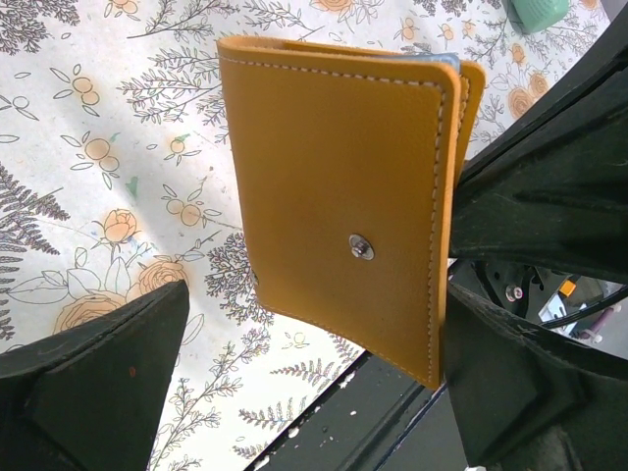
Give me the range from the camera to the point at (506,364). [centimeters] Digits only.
9.2
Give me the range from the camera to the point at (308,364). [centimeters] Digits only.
26.9
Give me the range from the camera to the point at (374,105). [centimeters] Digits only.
8.8
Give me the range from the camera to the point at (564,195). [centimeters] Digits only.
11.8
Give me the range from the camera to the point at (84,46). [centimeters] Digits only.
23.7
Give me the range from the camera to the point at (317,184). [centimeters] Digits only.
11.6
